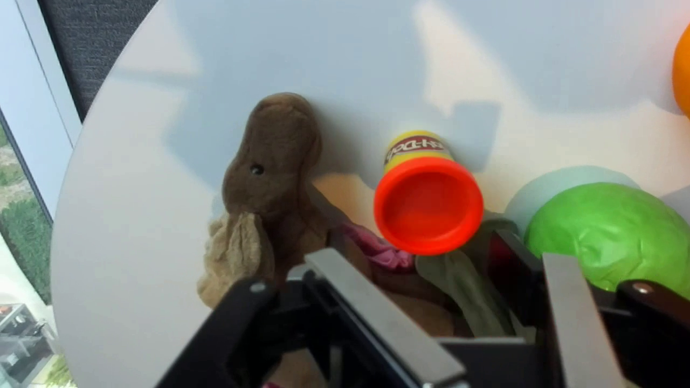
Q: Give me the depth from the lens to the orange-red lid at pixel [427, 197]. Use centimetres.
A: roughly 20.0 cm
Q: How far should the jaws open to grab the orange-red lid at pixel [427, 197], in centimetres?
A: roughly 5.4 cm
